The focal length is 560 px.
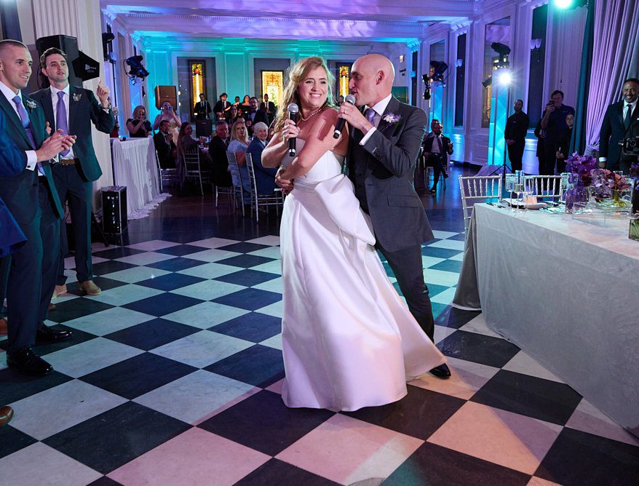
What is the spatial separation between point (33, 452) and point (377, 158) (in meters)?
1.90

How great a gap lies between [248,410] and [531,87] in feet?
34.5

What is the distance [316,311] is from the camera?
251 centimetres

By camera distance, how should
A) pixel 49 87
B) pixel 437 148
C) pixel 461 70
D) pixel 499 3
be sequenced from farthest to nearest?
pixel 461 70 → pixel 499 3 → pixel 437 148 → pixel 49 87

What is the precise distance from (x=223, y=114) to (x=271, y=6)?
2.93m

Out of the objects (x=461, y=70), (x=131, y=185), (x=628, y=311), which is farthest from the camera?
(x=461, y=70)

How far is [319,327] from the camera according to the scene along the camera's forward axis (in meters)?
2.52

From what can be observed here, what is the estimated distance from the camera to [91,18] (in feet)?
21.9

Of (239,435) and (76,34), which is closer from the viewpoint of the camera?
(239,435)

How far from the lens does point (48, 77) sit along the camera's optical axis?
13.5 feet

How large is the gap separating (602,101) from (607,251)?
538 centimetres

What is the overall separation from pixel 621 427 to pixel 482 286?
1412mm

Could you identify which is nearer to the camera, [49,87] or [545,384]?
[545,384]

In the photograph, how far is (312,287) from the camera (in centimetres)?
250

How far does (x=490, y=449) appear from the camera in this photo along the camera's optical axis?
2.30 meters

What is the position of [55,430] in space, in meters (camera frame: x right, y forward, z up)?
(-1.15, 2.58, -0.82)

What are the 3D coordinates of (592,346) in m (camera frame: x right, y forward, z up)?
(1.29, 2.60, -0.49)

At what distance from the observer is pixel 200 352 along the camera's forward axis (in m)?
3.39

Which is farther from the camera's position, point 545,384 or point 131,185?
point 131,185

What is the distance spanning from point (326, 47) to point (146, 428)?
2166 centimetres

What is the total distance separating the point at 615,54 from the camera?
6608 millimetres

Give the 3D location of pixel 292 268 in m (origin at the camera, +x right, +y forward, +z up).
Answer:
(-0.12, 2.55, -0.11)

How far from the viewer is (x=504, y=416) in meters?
2.55
